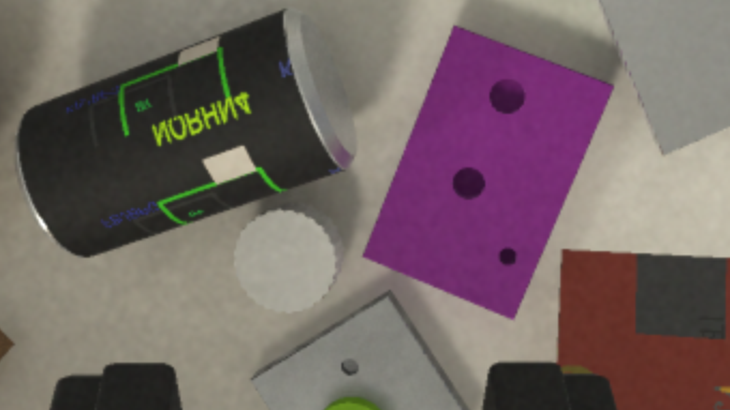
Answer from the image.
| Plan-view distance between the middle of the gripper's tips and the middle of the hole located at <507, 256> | 4.2 centimetres |
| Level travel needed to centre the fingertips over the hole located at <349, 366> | 9.4 centimetres |
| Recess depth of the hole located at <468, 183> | 0.9 centimetres |
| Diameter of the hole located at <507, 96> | 1.4 centimetres |
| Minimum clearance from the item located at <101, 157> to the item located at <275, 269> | 0.8 centimetres |
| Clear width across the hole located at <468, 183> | 1.3 centimetres |
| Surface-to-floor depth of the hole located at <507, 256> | 0.7 centimetres |
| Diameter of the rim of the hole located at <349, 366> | 0.7 centimetres |
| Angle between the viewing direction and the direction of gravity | 12 deg |
